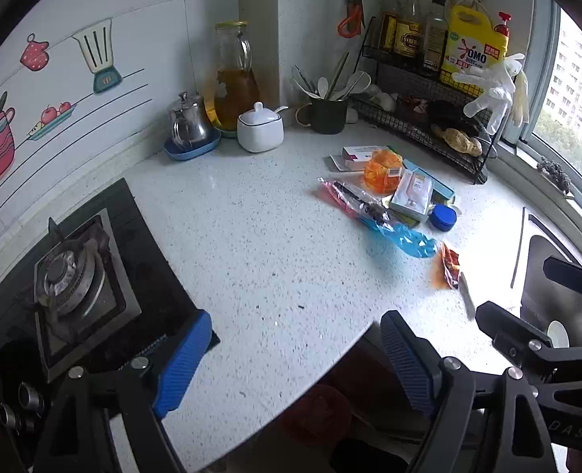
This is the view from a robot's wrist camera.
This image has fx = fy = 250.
The depth of point (434, 211) exceeds that of point (278, 382) by 12 cm.
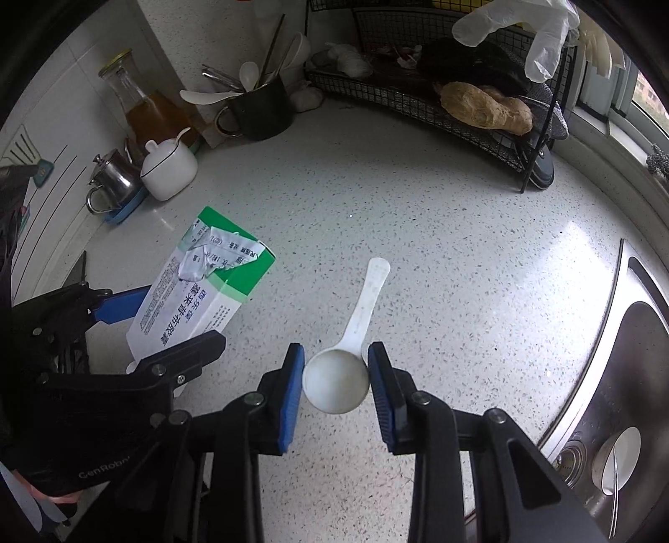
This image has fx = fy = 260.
The depth of point (356, 121) exceeds that of point (197, 480) by 25 cm.
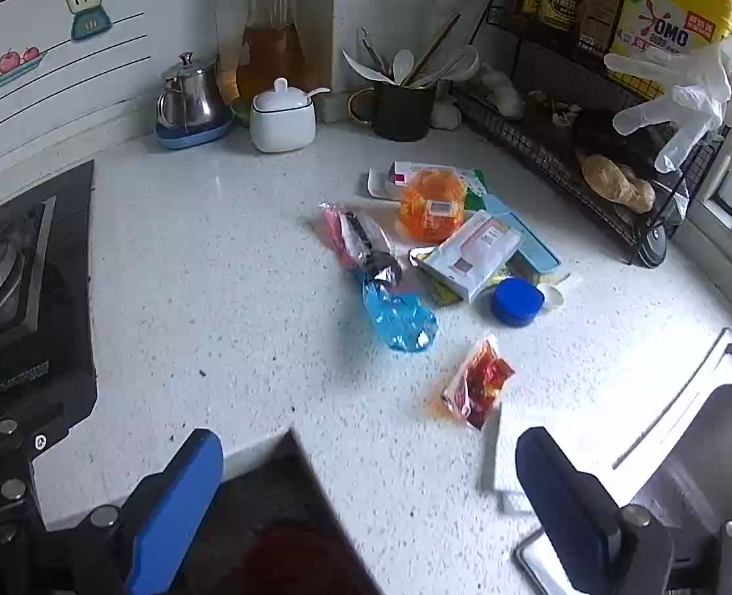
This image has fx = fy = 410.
The depth of point (568, 81) exceeds that of point (480, 480) by 26 cm.
